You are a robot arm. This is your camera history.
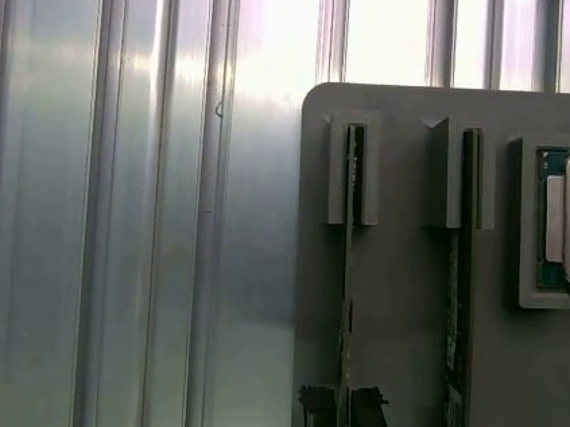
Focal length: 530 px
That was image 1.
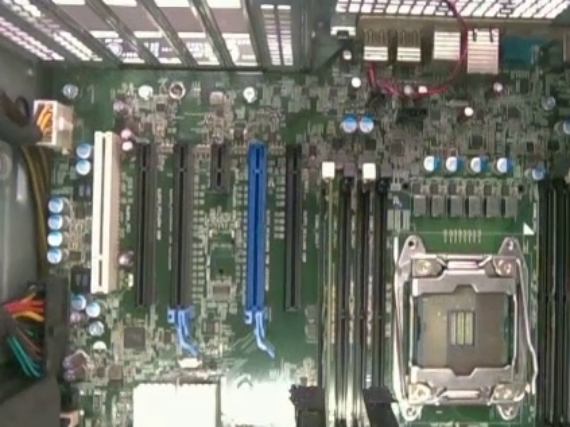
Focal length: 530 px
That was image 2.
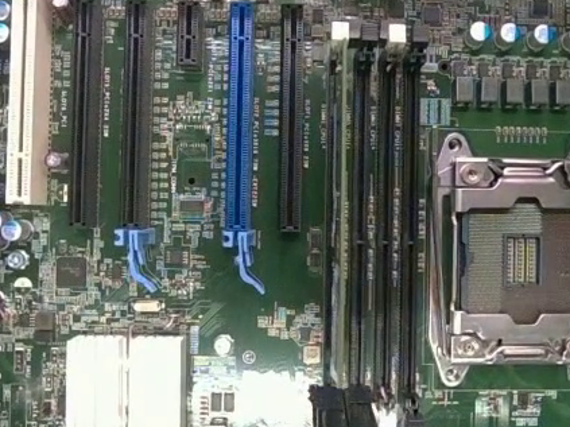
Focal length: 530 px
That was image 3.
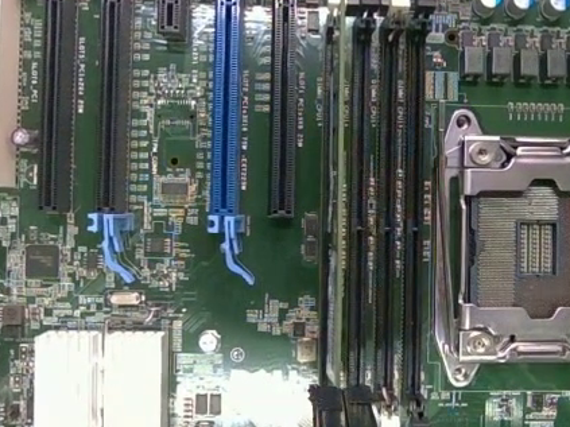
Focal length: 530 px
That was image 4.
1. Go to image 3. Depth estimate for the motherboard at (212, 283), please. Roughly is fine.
It's 22 centimetres away.
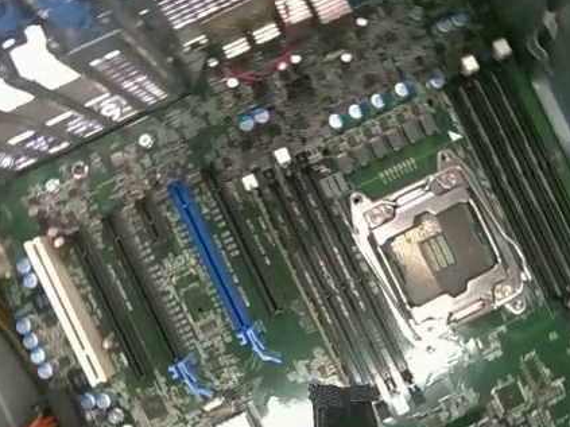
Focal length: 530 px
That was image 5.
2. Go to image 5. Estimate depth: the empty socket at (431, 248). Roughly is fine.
Around 30 centimetres.
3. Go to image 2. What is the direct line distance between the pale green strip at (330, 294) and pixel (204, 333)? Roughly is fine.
Approximately 7 centimetres.
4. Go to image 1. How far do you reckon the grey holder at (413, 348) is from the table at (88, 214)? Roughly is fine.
Approximately 12 centimetres.
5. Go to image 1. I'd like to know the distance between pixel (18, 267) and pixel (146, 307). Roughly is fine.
Roughly 5 centimetres.
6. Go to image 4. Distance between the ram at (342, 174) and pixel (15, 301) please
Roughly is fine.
roughly 13 centimetres
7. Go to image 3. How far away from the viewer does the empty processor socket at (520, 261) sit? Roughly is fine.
The camera is 21 centimetres from the empty processor socket at (520, 261).
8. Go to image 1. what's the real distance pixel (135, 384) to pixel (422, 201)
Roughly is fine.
Looks like 12 centimetres.
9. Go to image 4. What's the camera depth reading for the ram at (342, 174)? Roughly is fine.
Close to 20 centimetres.
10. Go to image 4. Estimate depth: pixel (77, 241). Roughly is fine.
Roughly 20 centimetres.
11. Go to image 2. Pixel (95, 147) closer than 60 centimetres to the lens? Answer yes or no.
yes
